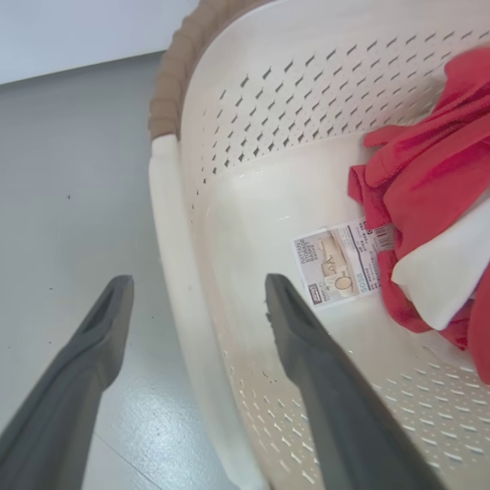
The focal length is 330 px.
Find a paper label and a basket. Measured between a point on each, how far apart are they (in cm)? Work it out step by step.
Paper label: pixel (337, 250), depth ≈ 25.2 cm
Basket: pixel (292, 73), depth ≈ 17.2 cm
Gap in the image plane ≈ 11.2 cm
Depth gap = 25.2 − 17.2 = 8.0 cm
Total distance = √(gap in the image plane² + depth gap²) = √(11.2² + 8.0²) = 13.8 cm
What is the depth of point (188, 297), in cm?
9.9
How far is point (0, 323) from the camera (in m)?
0.234
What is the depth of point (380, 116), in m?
0.241
